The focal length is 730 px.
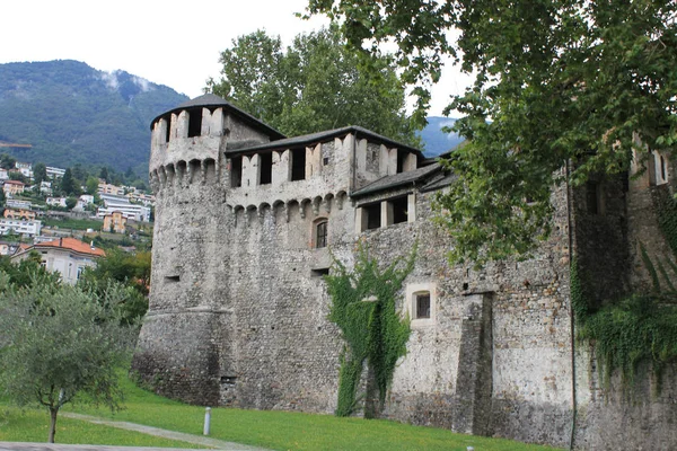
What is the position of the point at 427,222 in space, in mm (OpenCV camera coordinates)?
(3141, -100, 26000)

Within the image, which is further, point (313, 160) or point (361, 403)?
point (313, 160)

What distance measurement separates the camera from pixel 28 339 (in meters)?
15.7

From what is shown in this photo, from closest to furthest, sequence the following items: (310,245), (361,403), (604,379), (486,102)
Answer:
(486,102) → (604,379) → (361,403) → (310,245)

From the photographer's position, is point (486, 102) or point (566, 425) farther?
point (566, 425)

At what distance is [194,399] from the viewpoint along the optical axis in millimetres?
30031

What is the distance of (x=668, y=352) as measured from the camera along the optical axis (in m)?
18.6

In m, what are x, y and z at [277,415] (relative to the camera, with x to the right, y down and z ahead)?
(-2.15, 6.65, 25.66)

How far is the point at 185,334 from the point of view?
3106cm

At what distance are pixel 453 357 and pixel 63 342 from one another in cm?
1269

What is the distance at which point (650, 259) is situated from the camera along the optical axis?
22.2m

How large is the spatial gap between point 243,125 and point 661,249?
754 inches

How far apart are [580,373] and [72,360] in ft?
43.9

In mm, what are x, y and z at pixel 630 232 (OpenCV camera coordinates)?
(9113, 229, 22906)

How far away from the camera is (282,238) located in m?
31.2

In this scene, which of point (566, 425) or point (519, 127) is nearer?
point (519, 127)

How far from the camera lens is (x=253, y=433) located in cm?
1962

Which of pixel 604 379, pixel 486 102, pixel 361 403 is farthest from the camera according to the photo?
pixel 361 403

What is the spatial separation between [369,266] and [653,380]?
11498 mm

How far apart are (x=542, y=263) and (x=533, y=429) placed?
4821 mm

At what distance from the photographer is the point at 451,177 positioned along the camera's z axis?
85.8 ft

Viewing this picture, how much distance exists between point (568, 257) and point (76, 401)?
13873 mm

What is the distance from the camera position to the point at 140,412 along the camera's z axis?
78.1 ft
